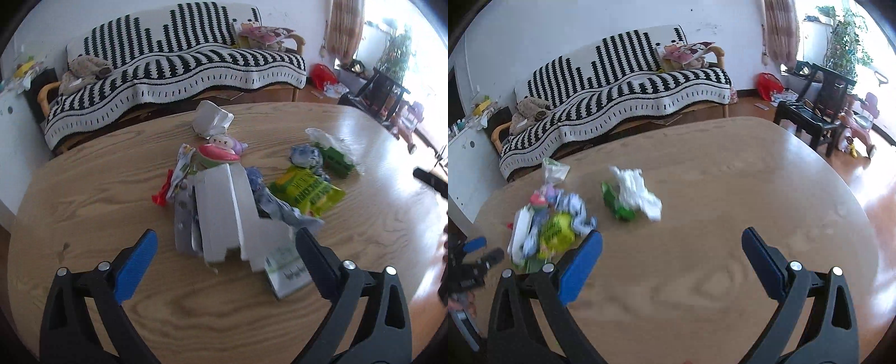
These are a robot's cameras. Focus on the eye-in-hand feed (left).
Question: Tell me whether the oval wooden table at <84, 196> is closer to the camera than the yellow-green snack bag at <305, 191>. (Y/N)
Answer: N

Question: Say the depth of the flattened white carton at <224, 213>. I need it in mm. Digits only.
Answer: 160

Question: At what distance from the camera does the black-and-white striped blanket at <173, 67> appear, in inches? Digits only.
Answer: 26.6

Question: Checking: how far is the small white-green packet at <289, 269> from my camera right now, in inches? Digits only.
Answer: 5.9

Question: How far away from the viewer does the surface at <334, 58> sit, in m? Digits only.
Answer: 1.600

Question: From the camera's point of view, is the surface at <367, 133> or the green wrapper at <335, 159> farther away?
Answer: surface at <367, 133>

